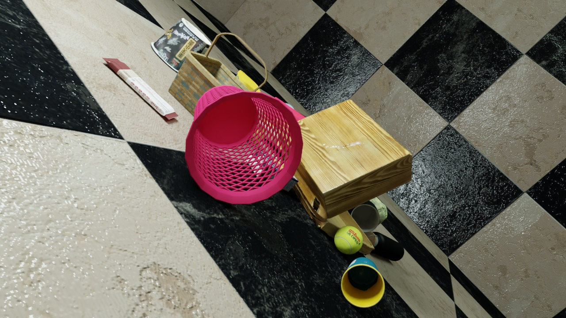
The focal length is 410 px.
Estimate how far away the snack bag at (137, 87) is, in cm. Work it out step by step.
Edges: (109, 58), (173, 118)
True size across the line of sight ≈ 16.4 cm
Size in pixels = √((173 - 109)² + (118 - 58)²) = 88 px
Distance from the camera = focal length × true size / size in pixels = 410 × 16.4 / 88 = 76.4 cm
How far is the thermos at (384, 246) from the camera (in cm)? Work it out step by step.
Edges: (365, 234), (404, 252)
True size across the line of sight ≈ 12.7 cm
Size in pixels = √((404 - 365)² + (252 - 234)²) = 43 px
Distance from the camera = focal length × true size / size in pixels = 410 × 12.7 / 43 = 121.1 cm
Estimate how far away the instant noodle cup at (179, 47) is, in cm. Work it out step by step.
Edges: (162, 60), (199, 29)
True size across the line of sight ≈ 13.2 cm
Size in pixels = √((199 - 162)² + (60 - 29)²) = 48 px
Distance from the camera = focal length × true size / size in pixels = 410 × 13.2 / 48 = 112.8 cm
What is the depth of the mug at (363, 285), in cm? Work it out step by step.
Edges: (363, 257), (363, 307)
True size across the line of sight ≈ 9.9 cm
Size in pixels = 307 - 257 = 50 px
Distance from the camera = focal length × true size / size in pixels = 410 × 9.9 / 50 = 81.2 cm
